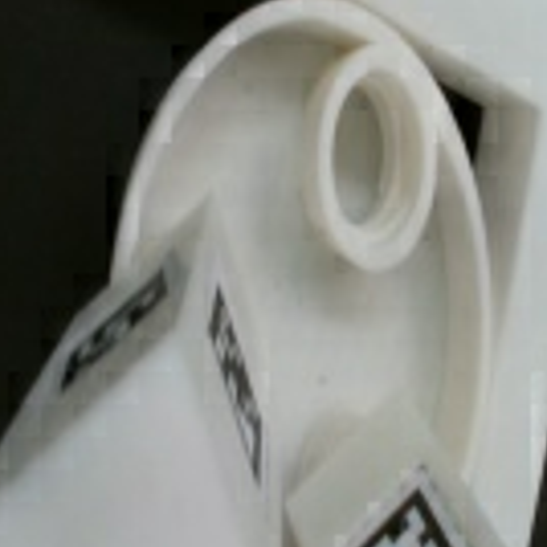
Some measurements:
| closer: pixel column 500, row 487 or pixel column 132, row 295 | Pixel column 132, row 295 |
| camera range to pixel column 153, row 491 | 93mm |
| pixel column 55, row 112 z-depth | 173mm |
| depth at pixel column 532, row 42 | 170mm |
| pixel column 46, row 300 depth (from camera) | 177mm |
